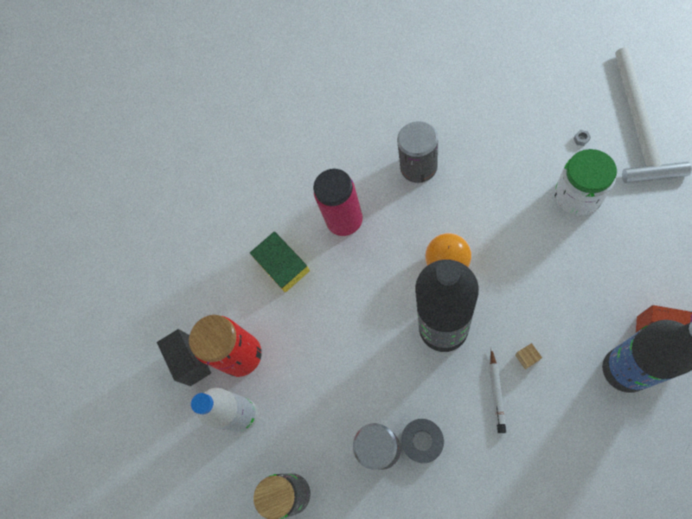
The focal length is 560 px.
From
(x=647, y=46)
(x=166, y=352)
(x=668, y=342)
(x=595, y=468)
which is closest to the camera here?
(x=668, y=342)

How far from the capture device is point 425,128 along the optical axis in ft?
3.349

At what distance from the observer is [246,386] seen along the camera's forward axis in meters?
1.015

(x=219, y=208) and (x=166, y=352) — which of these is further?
(x=219, y=208)

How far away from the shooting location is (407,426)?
0.933m

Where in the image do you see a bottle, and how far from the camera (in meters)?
[445, 304], 0.750 meters

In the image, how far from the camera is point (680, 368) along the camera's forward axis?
2.415 ft

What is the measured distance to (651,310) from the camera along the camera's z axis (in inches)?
34.97

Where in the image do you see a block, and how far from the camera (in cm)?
[528, 355], 93.5 cm

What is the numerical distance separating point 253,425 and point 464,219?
1.769ft

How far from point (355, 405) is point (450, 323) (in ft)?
0.909

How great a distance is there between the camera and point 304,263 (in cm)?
104.6

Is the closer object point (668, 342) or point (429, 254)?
point (668, 342)

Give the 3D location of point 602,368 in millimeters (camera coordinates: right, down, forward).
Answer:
(428, 181, 938)

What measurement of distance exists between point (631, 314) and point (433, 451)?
0.412 m

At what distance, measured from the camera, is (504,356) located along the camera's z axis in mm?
968

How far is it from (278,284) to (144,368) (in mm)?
298

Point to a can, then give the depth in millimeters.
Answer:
(418, 151), 1006 millimeters

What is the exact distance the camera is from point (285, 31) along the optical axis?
1289 mm

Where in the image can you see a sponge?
(279, 261)

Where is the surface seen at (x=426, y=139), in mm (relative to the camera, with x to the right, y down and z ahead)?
(144, -216, 1013)
